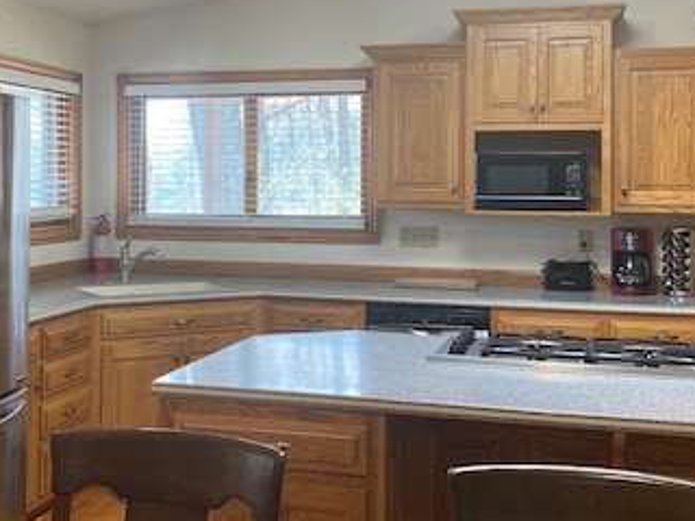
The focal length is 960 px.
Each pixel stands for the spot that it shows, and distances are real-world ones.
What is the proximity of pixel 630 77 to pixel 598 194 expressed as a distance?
0.55 metres

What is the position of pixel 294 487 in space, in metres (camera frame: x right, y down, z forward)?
(-0.14, 0.56, 2.44)

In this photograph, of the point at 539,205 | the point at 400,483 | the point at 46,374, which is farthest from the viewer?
the point at 539,205

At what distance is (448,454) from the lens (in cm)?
239

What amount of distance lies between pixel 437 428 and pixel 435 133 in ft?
7.60

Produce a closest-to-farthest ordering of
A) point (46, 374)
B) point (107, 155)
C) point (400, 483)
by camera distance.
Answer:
point (400, 483)
point (46, 374)
point (107, 155)

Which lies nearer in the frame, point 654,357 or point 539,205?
point 654,357

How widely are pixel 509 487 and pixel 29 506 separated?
2659 mm

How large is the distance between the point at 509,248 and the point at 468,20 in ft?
3.78

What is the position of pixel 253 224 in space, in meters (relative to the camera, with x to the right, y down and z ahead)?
(-0.50, -0.19, 5.04)

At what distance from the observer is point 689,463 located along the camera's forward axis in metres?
2.26

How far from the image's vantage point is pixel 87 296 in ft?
13.7

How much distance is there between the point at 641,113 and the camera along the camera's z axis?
423cm

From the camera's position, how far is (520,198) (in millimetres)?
4349

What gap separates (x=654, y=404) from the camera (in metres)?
2.17

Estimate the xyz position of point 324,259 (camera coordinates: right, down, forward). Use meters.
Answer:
(-0.12, -0.01, 4.97)

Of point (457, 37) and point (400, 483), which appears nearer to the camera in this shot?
point (400, 483)

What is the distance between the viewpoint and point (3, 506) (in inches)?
119

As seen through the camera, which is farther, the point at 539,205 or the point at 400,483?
the point at 539,205

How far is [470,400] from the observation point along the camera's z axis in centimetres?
218

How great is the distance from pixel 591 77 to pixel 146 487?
3.14 m

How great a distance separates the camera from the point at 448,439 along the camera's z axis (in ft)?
7.82

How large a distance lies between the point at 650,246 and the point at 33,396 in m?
2.81
